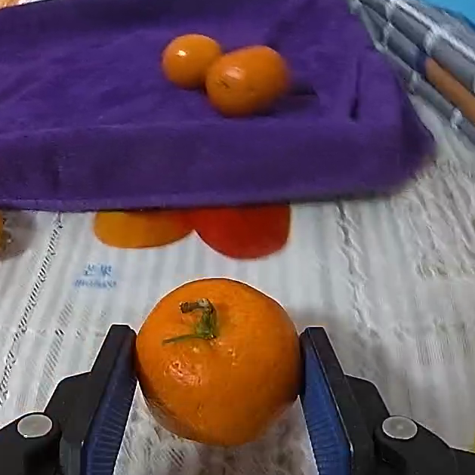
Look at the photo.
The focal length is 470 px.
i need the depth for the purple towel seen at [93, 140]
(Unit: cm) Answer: 17.8 centimeters
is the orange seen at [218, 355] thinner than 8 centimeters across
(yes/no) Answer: yes
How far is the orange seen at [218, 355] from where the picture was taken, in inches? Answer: 3.9 inches
